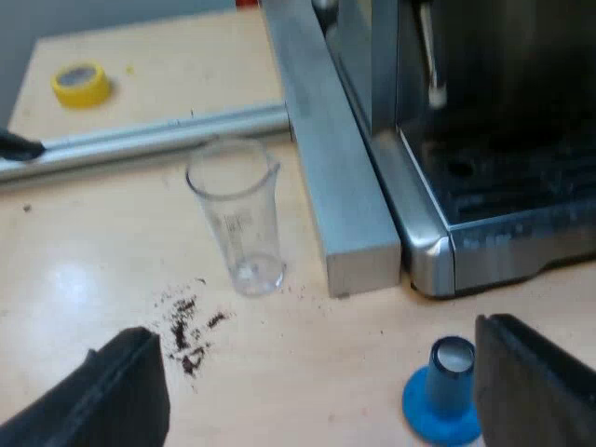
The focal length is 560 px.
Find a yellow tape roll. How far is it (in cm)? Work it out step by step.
Location: (82, 85)
Edge pixels: (56, 95), (108, 80)
Span in the image = √((108 - 56)² + (95 - 80)²) = 54 px
Real span ≈ 5.4 cm
Depth = focal length × real span / span in the image = 560 × 5.4 / 54 = 56.0 cm
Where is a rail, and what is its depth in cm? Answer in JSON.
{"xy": [140, 140], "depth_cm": 50.6}
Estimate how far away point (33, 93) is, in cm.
62.6
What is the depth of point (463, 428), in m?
0.321
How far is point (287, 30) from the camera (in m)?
0.574
